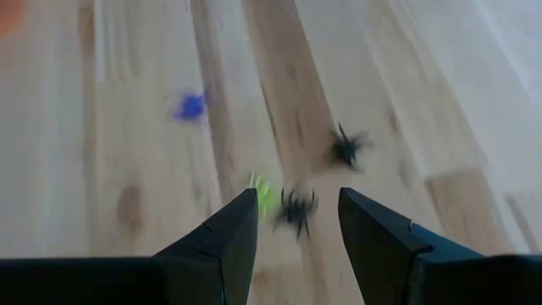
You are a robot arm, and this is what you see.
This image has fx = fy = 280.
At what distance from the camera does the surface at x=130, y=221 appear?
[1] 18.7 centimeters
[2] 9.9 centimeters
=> [1]
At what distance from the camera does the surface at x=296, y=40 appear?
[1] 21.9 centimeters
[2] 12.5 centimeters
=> [1]
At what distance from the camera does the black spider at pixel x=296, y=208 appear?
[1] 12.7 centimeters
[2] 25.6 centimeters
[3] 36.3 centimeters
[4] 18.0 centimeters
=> [4]
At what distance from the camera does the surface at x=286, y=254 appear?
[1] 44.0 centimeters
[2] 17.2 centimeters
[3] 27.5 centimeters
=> [2]
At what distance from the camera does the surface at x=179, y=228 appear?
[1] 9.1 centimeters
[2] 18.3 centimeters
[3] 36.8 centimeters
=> [2]
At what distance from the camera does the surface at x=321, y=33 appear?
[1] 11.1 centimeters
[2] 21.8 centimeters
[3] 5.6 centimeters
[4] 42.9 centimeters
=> [2]
